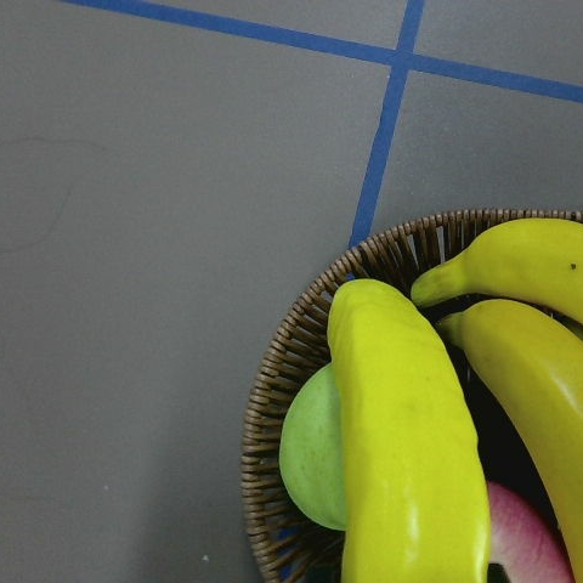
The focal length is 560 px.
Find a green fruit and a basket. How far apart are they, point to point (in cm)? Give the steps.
Green fruit: at (310, 446), depth: about 21.2 cm
Basket: at (294, 547), depth: about 25.0 cm
Gap in the image plane: about 5.7 cm
Depth gap = 25.0 - 21.2 = 3.8 cm
Distance = sqrt(gap in the image plane^2 + depth gap^2) = sqrt(5.7^2 + 3.8^2) = 6.9 cm
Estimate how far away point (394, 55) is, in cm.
33.0
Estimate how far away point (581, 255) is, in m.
0.204
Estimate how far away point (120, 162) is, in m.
0.324
